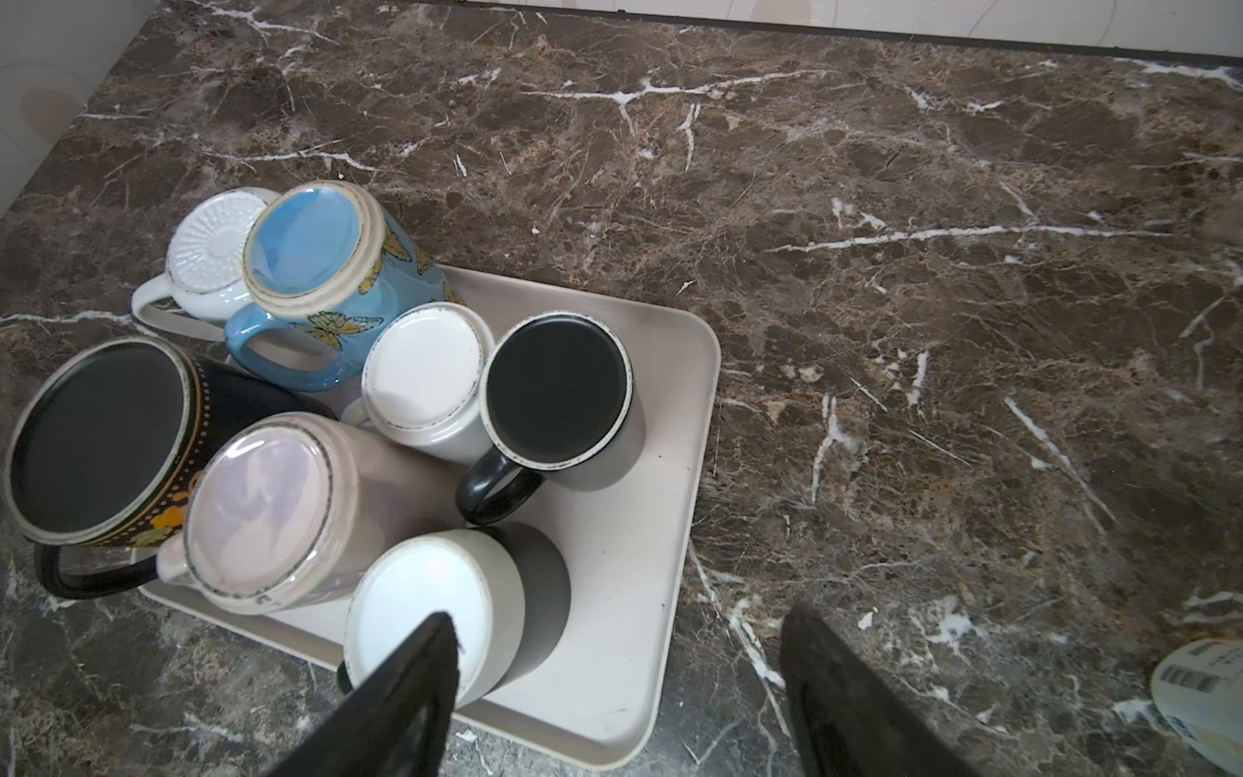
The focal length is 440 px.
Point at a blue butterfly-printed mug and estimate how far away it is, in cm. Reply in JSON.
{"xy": [334, 268], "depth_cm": 23.2}
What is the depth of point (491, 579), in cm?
19.3
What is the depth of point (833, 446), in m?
0.29
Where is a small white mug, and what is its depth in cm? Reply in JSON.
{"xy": [429, 354], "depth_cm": 24.9}
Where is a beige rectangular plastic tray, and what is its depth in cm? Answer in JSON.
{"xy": [576, 710], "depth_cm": 25.8}
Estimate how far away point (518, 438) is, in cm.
21.2
